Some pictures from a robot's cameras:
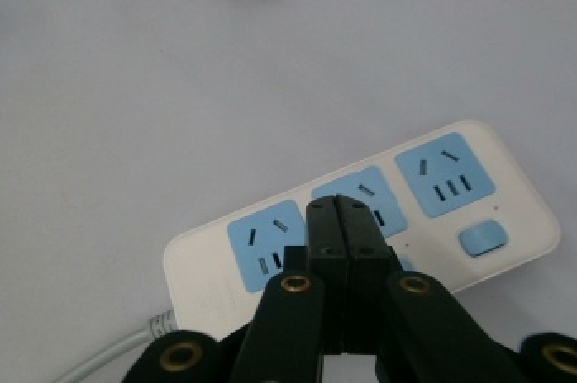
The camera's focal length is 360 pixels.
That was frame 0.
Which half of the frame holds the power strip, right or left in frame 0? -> Right.
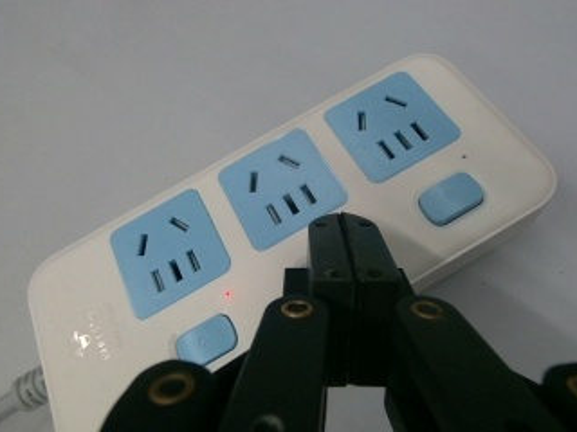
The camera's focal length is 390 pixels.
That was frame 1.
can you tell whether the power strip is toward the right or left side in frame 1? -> Right.
